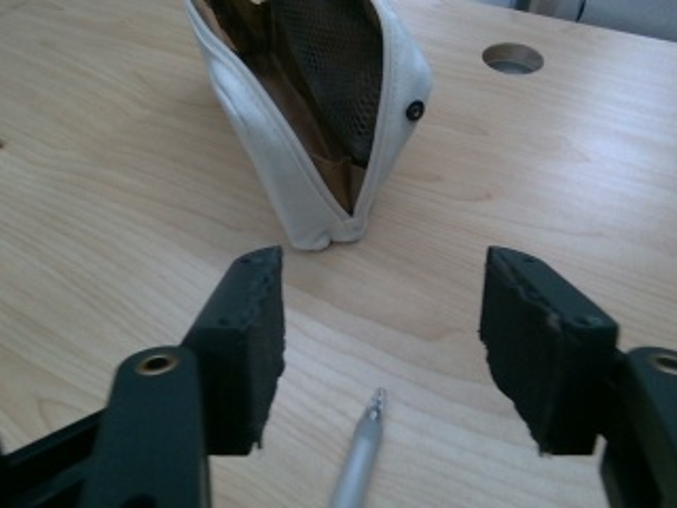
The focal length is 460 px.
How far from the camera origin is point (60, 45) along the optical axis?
1.372 feet

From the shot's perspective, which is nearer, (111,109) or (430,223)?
(430,223)

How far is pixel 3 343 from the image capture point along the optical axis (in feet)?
0.765

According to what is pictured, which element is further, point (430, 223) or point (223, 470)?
point (430, 223)

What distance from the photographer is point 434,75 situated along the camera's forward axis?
1.194 ft

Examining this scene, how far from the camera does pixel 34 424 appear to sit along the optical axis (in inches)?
8.15

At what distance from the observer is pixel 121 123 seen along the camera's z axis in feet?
1.122

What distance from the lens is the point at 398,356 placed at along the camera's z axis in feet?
0.719

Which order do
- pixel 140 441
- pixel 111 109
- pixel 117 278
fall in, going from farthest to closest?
1. pixel 111 109
2. pixel 117 278
3. pixel 140 441

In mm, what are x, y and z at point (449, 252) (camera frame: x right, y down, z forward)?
(62, -1, 255)

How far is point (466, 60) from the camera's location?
375 mm

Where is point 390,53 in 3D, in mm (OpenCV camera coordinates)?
(22, -85, 195)

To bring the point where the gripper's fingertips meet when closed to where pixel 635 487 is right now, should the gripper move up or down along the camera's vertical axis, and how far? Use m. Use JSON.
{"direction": "down", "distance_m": 0.026}

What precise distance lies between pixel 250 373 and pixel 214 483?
14.3 cm

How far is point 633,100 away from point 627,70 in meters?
0.041

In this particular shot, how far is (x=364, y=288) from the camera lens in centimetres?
24.3

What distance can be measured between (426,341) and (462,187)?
0.363 ft

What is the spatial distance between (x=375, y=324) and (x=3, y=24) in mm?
481

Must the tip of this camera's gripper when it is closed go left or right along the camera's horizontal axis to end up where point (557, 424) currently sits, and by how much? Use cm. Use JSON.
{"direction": "right", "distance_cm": 2.5}

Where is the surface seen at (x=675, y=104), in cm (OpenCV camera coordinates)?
(24.6, -10.9, 32.7)

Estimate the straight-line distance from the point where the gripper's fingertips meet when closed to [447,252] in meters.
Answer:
0.152

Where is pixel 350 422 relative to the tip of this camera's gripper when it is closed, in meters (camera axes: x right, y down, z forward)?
(-0.005, 0.067, 0.089)

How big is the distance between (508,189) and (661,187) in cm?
9.4

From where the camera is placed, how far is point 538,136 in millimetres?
312

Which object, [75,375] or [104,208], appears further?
[104,208]

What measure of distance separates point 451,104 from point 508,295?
284 millimetres

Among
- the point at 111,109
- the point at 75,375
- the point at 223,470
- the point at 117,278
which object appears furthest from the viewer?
the point at 111,109
